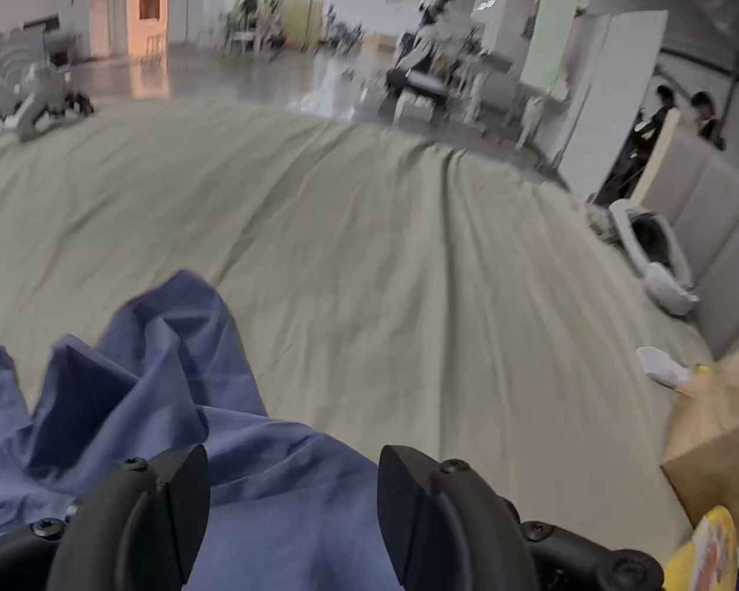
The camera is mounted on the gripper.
The depth at pixel (272,132) is twenty-two inches.
From the camera, pixel (77,60) is more distant than pixel (393,261) by one hundred twenty-five inches.
distance from pixel (35,241) to pixel (272,132) is roughly seventeen inches
The z-distance from the camera to pixel (407,471) is four inches.
Seen from the camera, of pixel (95,343) and pixel (35,241) the further one is pixel (35,241).
